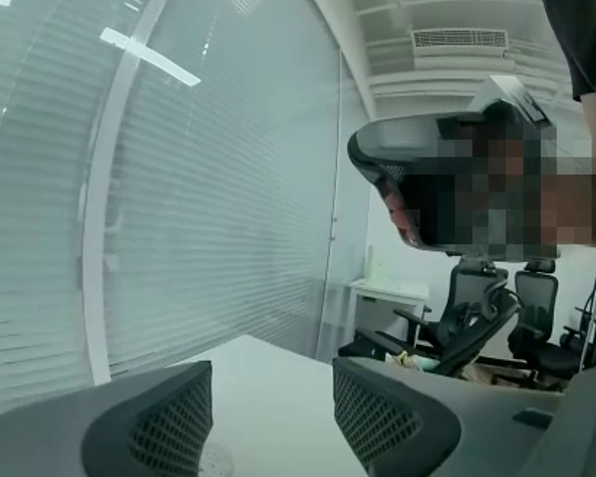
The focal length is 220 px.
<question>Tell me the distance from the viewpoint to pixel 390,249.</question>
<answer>roughly 79.5 inches</answer>
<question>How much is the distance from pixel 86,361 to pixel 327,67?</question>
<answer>roughly 58.5 inches</answer>
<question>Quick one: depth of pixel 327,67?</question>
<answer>roughly 41.1 inches</answer>
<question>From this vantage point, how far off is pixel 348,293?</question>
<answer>roughly 65.0 inches</answer>
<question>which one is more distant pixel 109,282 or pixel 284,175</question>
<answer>pixel 284,175</answer>
